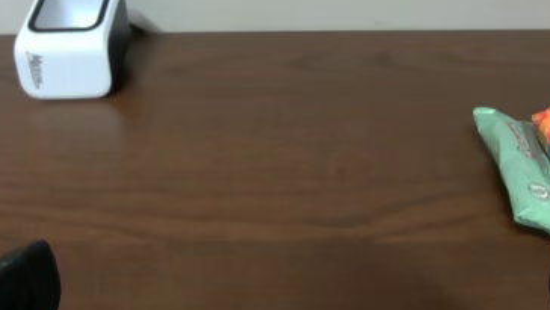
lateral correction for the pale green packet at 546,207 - right
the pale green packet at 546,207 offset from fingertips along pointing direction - 185 mm
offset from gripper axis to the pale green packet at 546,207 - 157 mm to the right, then 117 mm down
